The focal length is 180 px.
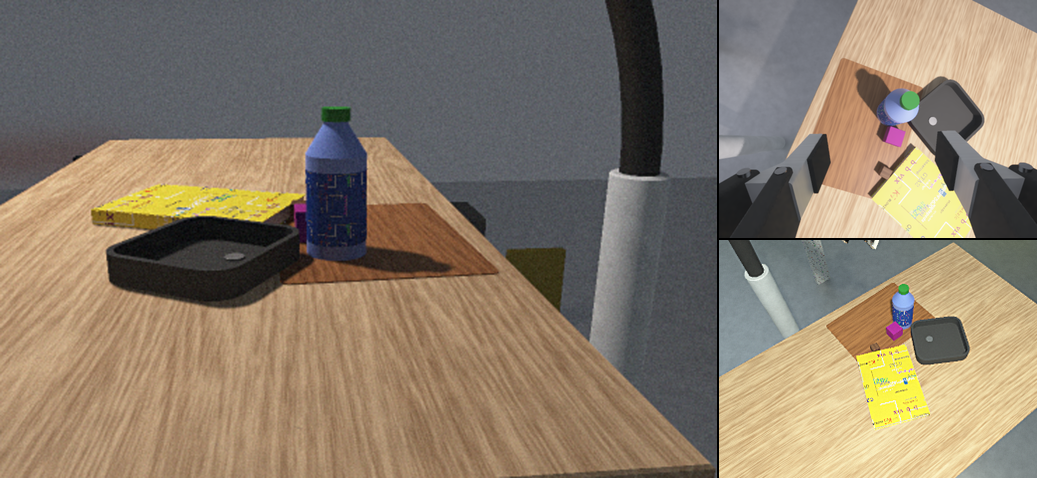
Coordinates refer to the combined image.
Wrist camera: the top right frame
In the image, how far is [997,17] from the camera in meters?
0.527

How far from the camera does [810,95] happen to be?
1.326 meters

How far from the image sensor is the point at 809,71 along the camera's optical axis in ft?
4.405

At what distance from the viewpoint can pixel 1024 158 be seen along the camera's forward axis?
49.4 cm

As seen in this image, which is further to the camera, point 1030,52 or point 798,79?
point 798,79

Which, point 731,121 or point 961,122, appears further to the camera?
point 731,121

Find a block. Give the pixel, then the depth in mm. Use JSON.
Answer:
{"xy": [885, 172], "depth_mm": 408}

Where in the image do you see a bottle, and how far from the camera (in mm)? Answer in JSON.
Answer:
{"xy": [898, 107], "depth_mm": 315}

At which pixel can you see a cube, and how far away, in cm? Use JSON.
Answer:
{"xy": [894, 136], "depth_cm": 40.5}

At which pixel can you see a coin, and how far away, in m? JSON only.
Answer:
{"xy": [933, 121], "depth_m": 0.457}

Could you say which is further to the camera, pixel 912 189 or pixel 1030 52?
pixel 1030 52

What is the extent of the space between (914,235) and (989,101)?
1.267ft

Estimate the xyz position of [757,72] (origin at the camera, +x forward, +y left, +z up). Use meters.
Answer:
(1.286, 0.842, 0.328)

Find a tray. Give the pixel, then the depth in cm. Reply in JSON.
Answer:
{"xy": [946, 114], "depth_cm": 46.7}

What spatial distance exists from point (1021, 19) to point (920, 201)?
208.1cm

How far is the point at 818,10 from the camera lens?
1399 mm

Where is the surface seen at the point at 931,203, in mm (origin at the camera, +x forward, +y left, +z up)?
(421, -122, -193)

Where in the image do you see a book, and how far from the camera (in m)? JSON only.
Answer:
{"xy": [921, 200], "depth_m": 0.419}

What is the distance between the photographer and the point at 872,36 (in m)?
0.462

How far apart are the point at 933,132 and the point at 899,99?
0.620 ft

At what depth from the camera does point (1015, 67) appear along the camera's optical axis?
0.519m

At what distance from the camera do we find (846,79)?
0.439 metres

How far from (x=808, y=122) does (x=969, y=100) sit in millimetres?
390
